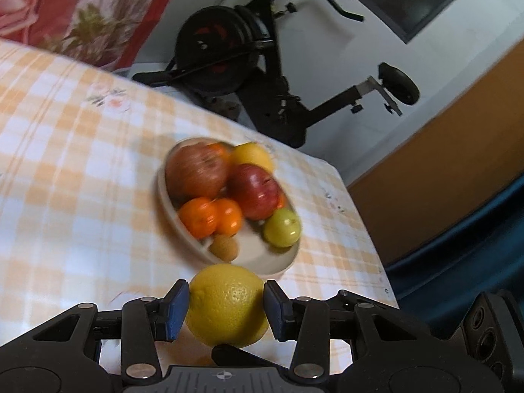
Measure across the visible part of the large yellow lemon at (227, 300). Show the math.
Real span ≈ 4.7 cm
Opposite edges: (226, 344), (229, 263)
Span in the image = √((229 − 226)² + (344 − 263)²) = 81 px
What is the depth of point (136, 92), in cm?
38.2
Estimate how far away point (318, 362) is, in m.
0.062
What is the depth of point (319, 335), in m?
0.075
